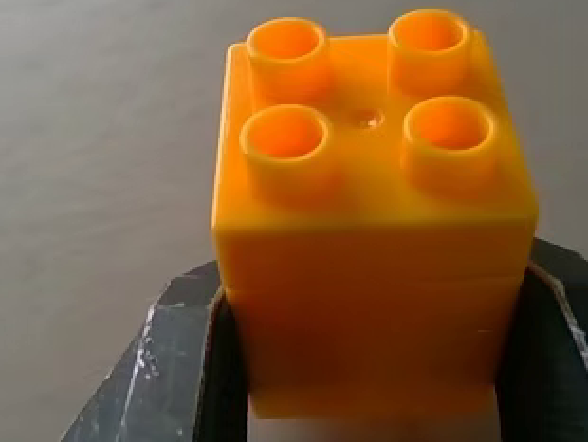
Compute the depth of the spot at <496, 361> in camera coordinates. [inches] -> 3.5 inches
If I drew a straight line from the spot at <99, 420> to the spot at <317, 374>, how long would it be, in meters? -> 0.031 meters
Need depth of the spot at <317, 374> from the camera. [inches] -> 3.5 inches
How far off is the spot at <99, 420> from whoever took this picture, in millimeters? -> 66 millimeters
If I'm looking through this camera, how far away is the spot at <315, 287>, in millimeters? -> 78 millimeters
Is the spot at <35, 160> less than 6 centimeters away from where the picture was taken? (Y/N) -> N
